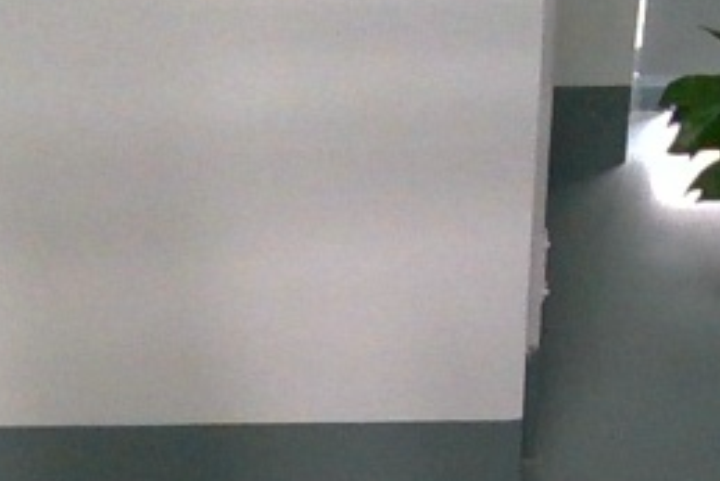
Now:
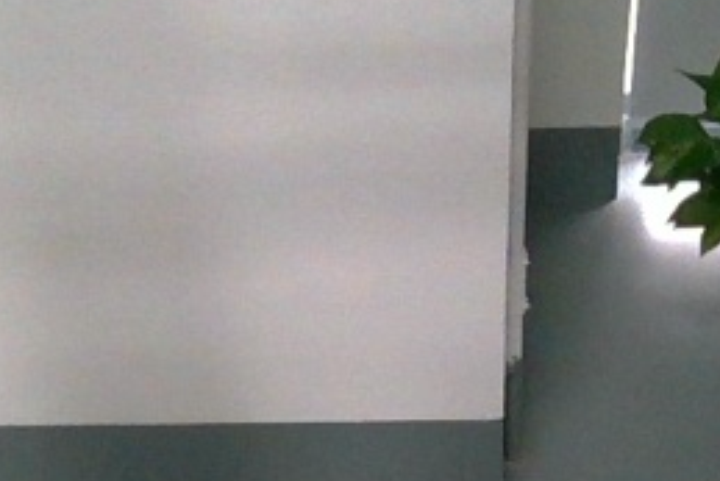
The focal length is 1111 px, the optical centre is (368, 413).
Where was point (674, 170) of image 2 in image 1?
[700, 139]
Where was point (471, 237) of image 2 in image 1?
[493, 222]
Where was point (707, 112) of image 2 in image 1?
out of view
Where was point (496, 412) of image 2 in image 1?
[514, 411]
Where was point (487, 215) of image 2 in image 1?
[512, 198]
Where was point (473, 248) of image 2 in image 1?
[496, 234]
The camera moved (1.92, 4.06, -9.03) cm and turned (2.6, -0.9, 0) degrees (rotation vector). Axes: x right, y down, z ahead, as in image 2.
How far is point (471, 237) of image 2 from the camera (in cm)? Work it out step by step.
Same point in image 1: (493, 222)
Lens distortion: small
Corrected for the turn = (493, 222) rotated by (-2.6, 0.9, 0) degrees = (510, 273)
Shift in x = 510 - 471 = 39 px
Pixels from centre = 510 - 368 = 142 px
Depth = (focal length * move right - pixels from centre * move ahead) / shift = (1111 * 1.92 - 142 * (-9.03)) / 39 = (2133.12 - (-1282.26)) / 39 = 3415.38 / 39 = 87.6 cm
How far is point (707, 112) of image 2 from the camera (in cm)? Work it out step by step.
Same point in image 1: out of view, so can't triangulate
Depth ≈ 134.7 cm
